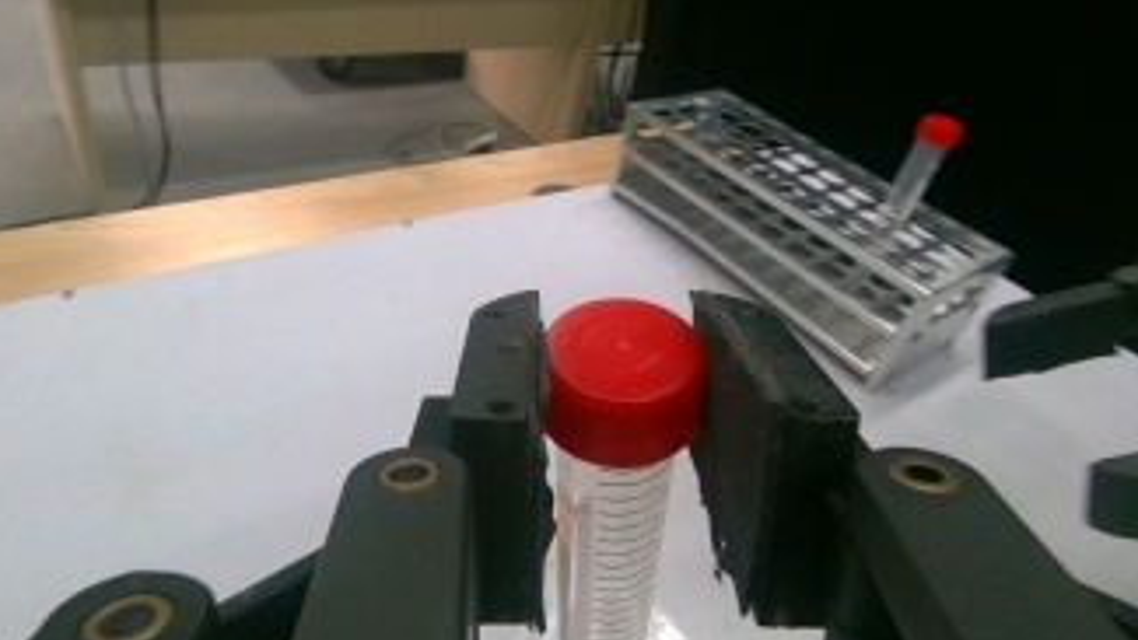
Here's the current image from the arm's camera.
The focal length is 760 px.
What depth would a depth sensor at the camera report for the metal rack in centimetres? Just the number.
Answer: 48.0
Range to the red-capped tube in centimetres? Just the number.
Answer: 9.6
how long is the metal rack actually, not in the image
Use centimetres. Just the number.
Answer: 24.8
